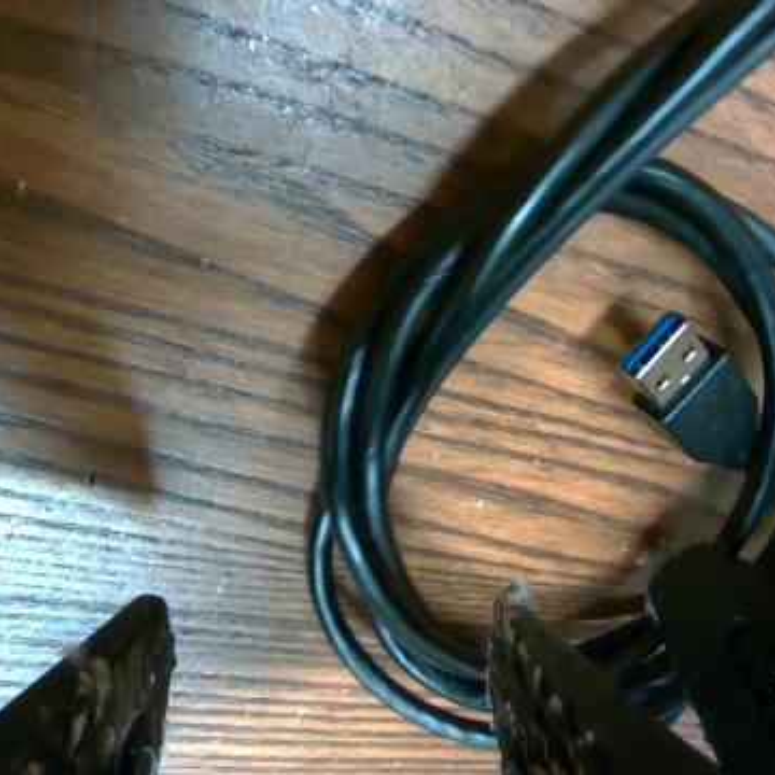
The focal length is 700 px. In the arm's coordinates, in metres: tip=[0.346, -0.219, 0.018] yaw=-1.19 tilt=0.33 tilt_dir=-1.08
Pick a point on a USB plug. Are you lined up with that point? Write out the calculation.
USB plug: pixel (694, 395)
Where the gripper would land: (284, 527)
Gap right in the picture ≈ 0.066 m
Gap up in the picture ≈ 0.023 m
Picture right, in the arm's axes = (cos(yaw), sin(yaw)) = (cos(-1.19), sin(-1.19)) = (0.372, -0.928)
Picture up, in the arm's axes = (-sin(yaw), cos(yaw)) = (0.928, 0.372)
Move = gap right · picture right + gap up · picture up = 0.066 · (0.372, -0.928) + 0.023 · (0.928, 0.372) = (0.046, -0.053) m
Goal = tip + move = (0.346, -0.219) + (0.046, -0.053) = (0.392, -0.272) m
Length of the move = √(0.046² + (-0.053)²) = 0.070 m
Lined up (within 0.02 m)? 0.070 ≥ 0.02, so no
